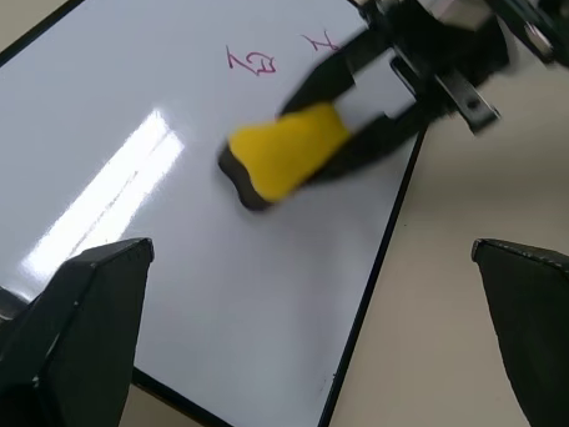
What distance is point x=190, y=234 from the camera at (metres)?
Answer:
About 0.208 metres.
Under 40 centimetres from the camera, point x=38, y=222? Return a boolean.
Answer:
True
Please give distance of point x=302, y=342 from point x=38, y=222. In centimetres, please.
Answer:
About 11.9 centimetres.
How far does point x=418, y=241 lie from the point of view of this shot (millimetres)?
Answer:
About 265 millimetres.
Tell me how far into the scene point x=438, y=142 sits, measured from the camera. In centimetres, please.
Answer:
About 31.4 centimetres.
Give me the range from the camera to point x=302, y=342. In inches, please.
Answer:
About 8.5 inches.
